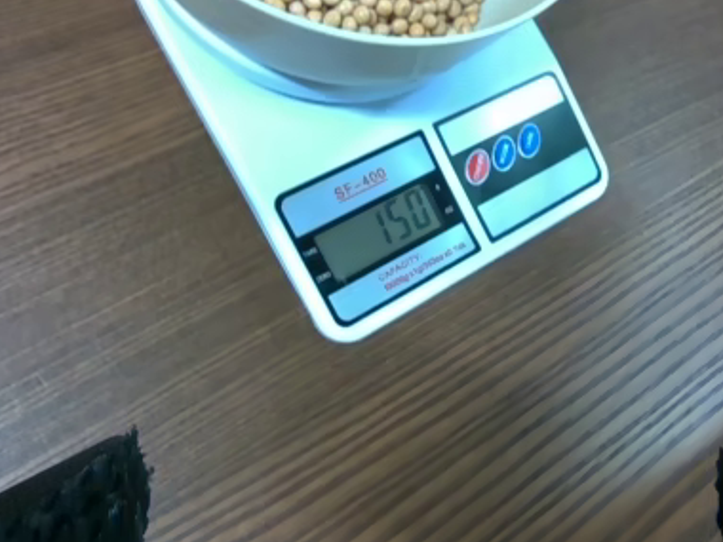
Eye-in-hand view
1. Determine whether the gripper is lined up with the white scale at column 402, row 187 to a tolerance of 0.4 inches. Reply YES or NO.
NO
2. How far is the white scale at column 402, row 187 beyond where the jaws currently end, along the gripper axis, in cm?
16.4 centimeters
